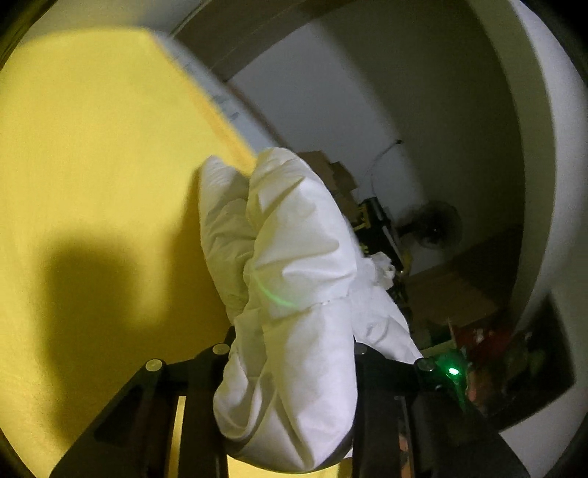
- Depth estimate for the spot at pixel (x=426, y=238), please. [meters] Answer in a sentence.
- The camera sees the spot at pixel (x=426, y=238) at a depth of 1.69 m.
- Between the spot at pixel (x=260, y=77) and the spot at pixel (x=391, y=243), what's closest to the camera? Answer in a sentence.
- Between the spot at pixel (x=260, y=77) and the spot at pixel (x=391, y=243), the one more in the foreground is the spot at pixel (x=260, y=77).
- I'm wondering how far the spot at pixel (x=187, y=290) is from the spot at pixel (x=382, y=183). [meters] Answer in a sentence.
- Measured point to point, the spot at pixel (x=382, y=183) and the spot at pixel (x=187, y=290) are 1.90 m apart.
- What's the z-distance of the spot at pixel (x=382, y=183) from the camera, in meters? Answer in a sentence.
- The estimated depth of the spot at pixel (x=382, y=183) from the camera is 1.76 m.
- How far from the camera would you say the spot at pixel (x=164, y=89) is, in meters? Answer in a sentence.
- The range from the camera to the spot at pixel (x=164, y=89) is 0.22 m.
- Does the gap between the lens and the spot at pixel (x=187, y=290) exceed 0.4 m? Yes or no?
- No.
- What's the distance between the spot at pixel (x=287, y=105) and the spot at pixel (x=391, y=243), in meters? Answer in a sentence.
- The spot at pixel (x=287, y=105) and the spot at pixel (x=391, y=243) are 1.30 m apart.
